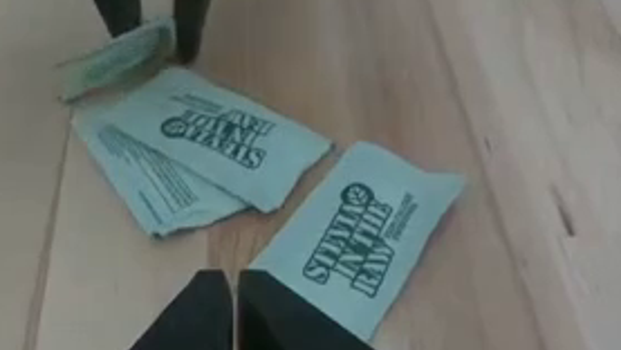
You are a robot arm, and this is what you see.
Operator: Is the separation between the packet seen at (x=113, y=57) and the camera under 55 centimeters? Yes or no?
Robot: yes
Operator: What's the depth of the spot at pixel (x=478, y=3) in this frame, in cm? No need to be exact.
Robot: The camera is 26 centimeters from the spot at pixel (x=478, y=3).
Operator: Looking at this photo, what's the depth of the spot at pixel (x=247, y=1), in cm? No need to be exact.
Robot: 26 centimeters, roughly.
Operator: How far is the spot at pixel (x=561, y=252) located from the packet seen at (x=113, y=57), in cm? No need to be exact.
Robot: They're about 15 centimeters apart.
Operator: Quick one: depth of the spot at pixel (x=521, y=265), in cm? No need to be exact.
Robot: Maybe 19 centimeters.
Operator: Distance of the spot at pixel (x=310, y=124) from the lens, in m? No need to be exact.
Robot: I'd estimate 0.22 meters.
